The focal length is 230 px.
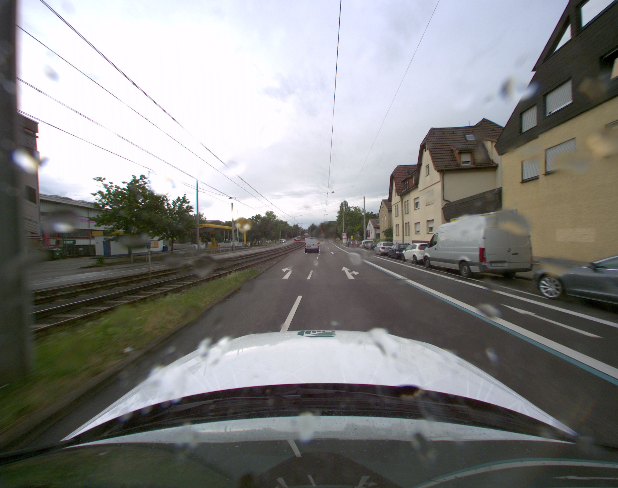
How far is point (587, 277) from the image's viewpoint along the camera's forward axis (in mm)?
5422

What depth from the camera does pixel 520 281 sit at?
8.71 meters

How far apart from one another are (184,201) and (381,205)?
44895 mm

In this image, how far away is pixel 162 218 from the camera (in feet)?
88.7

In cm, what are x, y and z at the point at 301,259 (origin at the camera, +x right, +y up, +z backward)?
(-113, -151, -2120)

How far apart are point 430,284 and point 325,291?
403cm

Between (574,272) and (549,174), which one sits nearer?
(574,272)

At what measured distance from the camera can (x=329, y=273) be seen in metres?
11.5

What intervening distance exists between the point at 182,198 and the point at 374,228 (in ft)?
202

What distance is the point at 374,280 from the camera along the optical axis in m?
9.30

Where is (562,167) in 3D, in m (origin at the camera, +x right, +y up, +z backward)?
(11.97, 3.57, -11.10)

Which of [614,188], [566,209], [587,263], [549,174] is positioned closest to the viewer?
[587,263]

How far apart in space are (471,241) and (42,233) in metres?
43.1

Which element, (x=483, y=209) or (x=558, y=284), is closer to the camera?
(x=558, y=284)

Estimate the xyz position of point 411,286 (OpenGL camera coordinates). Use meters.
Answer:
(3.40, -1.50, -8.05)

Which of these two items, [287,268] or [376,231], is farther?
[376,231]

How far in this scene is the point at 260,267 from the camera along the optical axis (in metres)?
14.6

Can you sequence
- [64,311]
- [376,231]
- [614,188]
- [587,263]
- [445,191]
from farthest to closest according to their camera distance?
1. [376,231]
2. [445,191]
3. [614,188]
4. [64,311]
5. [587,263]

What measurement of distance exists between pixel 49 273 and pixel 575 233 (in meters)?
32.3

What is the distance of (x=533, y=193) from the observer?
42.7ft

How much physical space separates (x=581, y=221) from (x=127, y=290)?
18.5m

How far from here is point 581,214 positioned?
10.3 m

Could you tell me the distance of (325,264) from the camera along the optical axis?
52.3ft
